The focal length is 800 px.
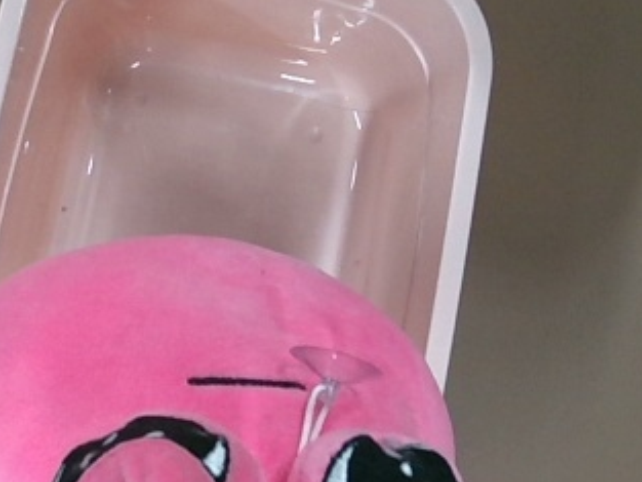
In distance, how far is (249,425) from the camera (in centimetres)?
19.7

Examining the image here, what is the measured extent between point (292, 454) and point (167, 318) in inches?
1.97

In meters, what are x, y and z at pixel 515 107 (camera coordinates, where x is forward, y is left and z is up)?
(0.553, -0.127, 0.088)

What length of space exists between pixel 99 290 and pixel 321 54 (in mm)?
326

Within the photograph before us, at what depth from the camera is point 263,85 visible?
0.522 meters

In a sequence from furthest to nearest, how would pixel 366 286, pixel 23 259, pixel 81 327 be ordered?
pixel 366 286
pixel 23 259
pixel 81 327

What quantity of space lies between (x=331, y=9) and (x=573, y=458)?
32.2 centimetres

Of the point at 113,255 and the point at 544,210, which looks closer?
the point at 113,255

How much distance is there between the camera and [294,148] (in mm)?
521

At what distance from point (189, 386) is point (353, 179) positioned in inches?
13.25

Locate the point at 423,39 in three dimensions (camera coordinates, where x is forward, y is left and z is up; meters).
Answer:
(0.439, -0.053, 0.107)

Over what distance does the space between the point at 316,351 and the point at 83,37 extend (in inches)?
12.66

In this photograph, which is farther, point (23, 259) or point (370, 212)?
point (370, 212)

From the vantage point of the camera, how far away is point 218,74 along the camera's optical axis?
0.517 meters

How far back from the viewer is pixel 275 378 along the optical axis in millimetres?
204

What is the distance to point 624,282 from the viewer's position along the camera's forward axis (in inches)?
21.77

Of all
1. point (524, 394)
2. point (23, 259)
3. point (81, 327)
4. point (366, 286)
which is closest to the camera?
point (81, 327)

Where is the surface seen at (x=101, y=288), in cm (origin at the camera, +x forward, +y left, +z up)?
(22.0, 6.3, -1.3)

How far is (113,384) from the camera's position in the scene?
0.202 m

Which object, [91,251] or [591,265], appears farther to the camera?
[591,265]

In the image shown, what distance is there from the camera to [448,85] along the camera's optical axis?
1.411 feet

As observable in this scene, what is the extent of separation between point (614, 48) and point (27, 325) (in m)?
0.478

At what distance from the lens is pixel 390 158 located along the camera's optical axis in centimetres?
50.5
